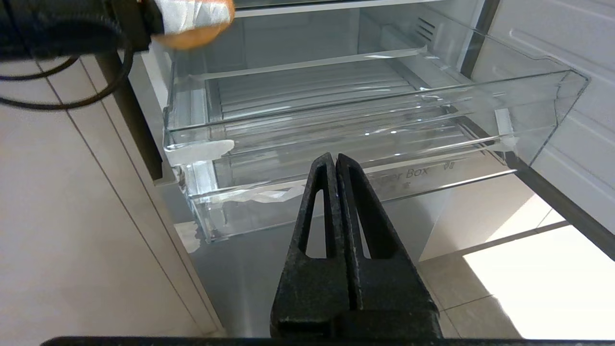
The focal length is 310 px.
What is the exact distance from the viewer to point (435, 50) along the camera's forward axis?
1.696 feet

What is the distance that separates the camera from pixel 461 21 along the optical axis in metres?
0.462

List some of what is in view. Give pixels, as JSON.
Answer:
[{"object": "drawer", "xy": [307, 144]}]

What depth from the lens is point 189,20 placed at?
0.227 metres
